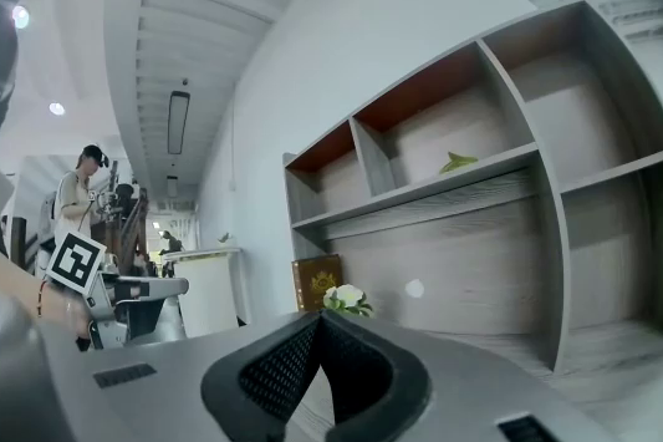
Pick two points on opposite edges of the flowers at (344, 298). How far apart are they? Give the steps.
Real size: about 11.7 cm
Opposite edges: (323, 295), (369, 302)
Size in the image = sqrt((369 - 323)^2 + (302 - 295)^2) = 47 px
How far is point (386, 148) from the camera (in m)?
0.48
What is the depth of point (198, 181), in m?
3.97
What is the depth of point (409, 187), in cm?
31.5
